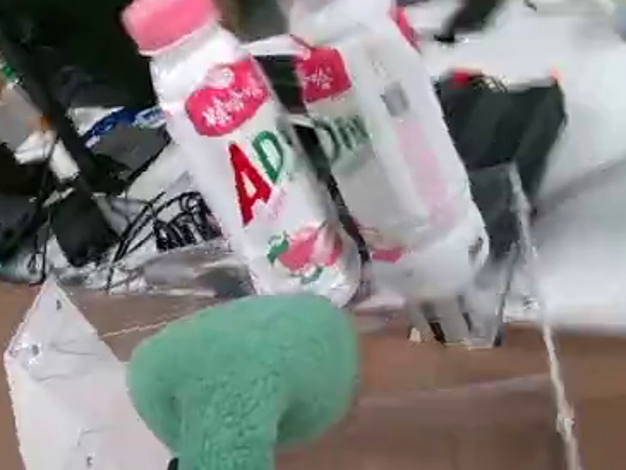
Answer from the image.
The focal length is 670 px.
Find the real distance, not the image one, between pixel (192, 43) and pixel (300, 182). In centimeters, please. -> The distance is about 9.1 cm.
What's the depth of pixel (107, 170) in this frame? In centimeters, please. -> 112.8 cm or so.
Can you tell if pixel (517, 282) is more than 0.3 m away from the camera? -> Yes.
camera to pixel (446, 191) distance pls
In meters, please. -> 0.334 m.
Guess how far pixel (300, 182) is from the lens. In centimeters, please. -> Depth: 35.1 cm.
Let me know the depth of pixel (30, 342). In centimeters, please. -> Close to 45.5 cm.
